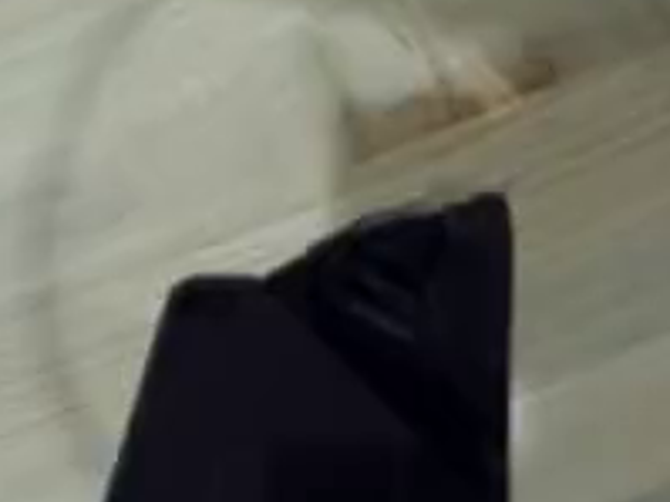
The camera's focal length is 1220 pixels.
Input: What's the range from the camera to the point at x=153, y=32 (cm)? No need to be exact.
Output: 40
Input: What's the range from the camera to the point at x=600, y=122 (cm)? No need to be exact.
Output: 39
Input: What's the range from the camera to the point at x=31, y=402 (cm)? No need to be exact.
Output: 42
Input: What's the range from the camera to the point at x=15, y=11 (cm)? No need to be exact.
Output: 41
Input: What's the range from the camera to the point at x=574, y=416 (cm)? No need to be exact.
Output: 41
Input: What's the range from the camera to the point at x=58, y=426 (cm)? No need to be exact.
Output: 42
